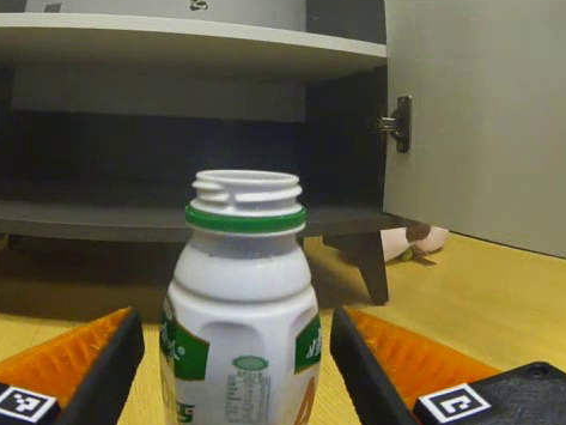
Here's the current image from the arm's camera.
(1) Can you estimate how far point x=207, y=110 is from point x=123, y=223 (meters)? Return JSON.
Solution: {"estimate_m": 0.285}
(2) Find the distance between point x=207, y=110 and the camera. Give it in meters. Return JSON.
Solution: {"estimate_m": 0.548}
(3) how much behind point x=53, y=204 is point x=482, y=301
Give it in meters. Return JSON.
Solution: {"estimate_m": 0.121}
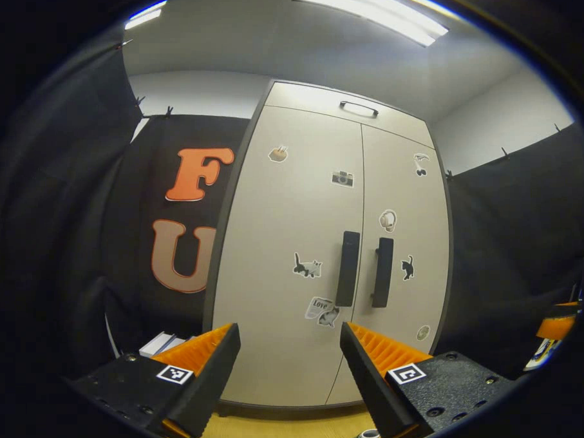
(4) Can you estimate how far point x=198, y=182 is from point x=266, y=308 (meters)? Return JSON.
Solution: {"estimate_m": 0.717}
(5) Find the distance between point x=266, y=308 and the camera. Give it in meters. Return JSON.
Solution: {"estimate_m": 0.316}
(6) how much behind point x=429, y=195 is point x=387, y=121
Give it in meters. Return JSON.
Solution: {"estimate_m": 0.072}
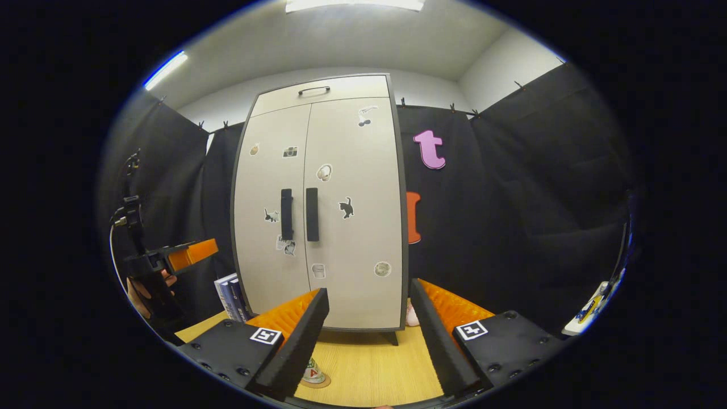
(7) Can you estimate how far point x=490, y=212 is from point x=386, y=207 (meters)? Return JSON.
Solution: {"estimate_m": 0.945}
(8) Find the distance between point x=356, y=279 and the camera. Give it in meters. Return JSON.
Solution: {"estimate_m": 0.481}
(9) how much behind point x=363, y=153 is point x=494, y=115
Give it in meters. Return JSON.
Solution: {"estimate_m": 0.329}
